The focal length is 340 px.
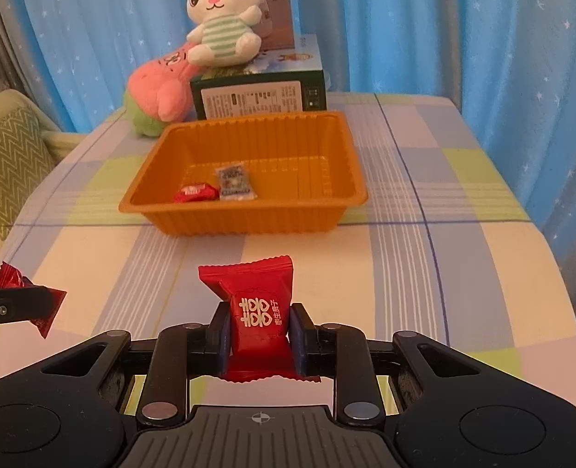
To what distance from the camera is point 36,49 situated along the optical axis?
98.1cm

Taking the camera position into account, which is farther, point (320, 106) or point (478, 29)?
point (478, 29)

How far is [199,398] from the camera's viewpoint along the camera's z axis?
0.277m

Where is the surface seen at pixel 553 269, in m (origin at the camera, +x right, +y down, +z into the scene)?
(0.329, 0.045, 0.332)

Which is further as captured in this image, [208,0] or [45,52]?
[45,52]

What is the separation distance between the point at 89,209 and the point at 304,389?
16.47 inches

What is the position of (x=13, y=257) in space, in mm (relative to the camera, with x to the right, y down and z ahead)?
(-428, 39, 415)

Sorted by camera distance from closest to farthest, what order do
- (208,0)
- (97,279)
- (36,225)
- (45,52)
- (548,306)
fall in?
(548,306) → (97,279) → (208,0) → (36,225) → (45,52)

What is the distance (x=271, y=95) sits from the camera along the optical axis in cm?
48.9

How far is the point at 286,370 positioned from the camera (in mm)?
129

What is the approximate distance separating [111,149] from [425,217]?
22.57 inches

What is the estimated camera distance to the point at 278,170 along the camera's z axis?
1.638ft

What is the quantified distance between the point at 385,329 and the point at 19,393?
0.311 m

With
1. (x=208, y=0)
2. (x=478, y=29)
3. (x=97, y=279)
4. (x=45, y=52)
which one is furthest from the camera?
(x=45, y=52)

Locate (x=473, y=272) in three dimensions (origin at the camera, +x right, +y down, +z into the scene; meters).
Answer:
(0.210, 0.044, 0.348)

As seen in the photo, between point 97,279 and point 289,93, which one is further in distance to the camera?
point 289,93

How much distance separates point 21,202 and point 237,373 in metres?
1.314

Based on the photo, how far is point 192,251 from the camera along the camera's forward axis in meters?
0.405

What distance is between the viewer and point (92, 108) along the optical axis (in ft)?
3.819

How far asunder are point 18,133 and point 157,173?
3.359ft

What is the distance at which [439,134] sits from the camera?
551mm

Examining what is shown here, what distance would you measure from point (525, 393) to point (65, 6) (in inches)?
55.58

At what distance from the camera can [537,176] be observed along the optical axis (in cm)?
70.8
